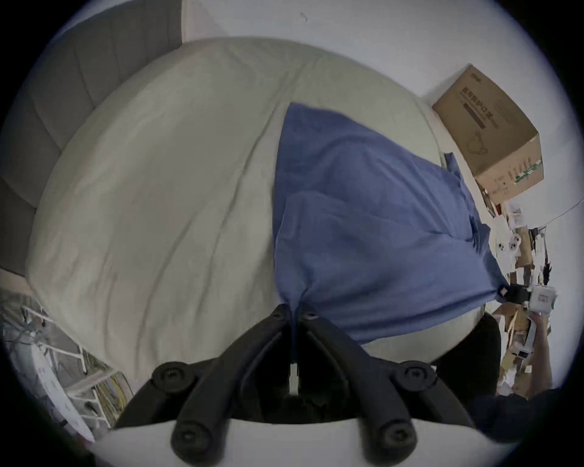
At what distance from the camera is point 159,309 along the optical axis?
0.433 ft

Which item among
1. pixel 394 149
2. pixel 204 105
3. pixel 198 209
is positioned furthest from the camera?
pixel 394 149

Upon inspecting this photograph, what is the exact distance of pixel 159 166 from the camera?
17.3 cm

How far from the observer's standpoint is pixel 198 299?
14.6cm

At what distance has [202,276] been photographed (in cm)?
15.3

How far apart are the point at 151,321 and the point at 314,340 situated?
171 mm

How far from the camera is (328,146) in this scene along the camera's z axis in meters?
0.233

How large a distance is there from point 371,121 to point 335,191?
249mm

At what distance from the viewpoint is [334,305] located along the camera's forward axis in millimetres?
173

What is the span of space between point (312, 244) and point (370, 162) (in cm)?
16.4

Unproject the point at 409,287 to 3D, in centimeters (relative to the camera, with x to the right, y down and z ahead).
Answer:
(15.5, 7.1, 18.8)

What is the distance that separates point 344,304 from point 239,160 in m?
0.213

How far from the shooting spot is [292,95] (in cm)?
27.1

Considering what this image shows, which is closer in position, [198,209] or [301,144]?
[198,209]

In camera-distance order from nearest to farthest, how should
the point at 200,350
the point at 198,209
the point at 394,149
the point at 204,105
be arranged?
the point at 200,350
the point at 198,209
the point at 204,105
the point at 394,149

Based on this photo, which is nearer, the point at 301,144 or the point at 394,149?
the point at 301,144

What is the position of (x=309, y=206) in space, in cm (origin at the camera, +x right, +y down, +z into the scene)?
(2.0, -3.2, 19.8)

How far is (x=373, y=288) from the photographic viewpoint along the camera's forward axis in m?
0.183

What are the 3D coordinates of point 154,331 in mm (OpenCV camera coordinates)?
(-143, 101, 123)

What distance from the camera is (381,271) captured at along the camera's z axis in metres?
0.187

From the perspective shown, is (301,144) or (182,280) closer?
(182,280)

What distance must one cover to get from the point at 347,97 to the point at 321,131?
0.212 m

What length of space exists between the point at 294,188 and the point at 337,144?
10.9cm
